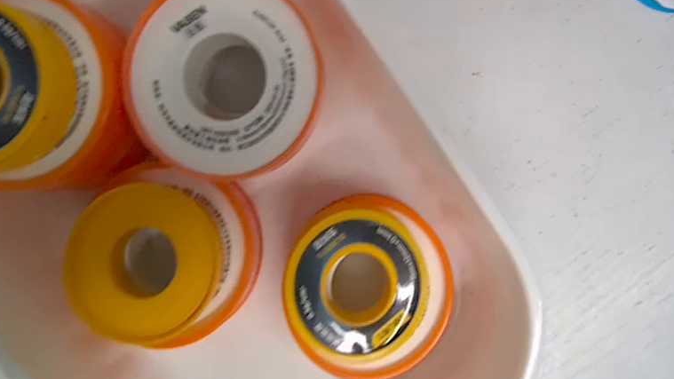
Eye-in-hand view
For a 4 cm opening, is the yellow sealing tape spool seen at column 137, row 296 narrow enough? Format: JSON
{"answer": false}
